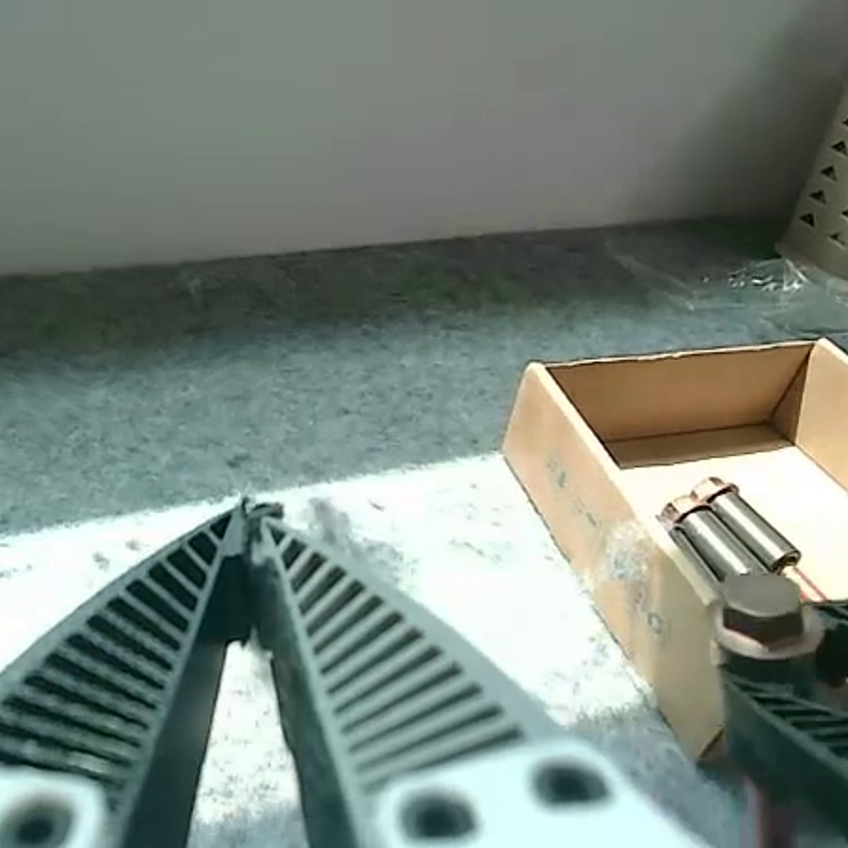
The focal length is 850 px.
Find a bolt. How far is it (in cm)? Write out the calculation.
Pixel: (761, 602)
Edge pixels: (762, 574), (762, 642)
Size in the image = 642 - 574 = 68 px
Real size ≈ 1.3 cm
Distance = focal length × real size / size in the image = 850 × 1.3 / 68 = 16.2 cm
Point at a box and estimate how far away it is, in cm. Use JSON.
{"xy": [748, 394], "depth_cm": 39.8}
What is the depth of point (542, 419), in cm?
34.4
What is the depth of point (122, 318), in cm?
45.0
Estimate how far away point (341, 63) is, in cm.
45.5
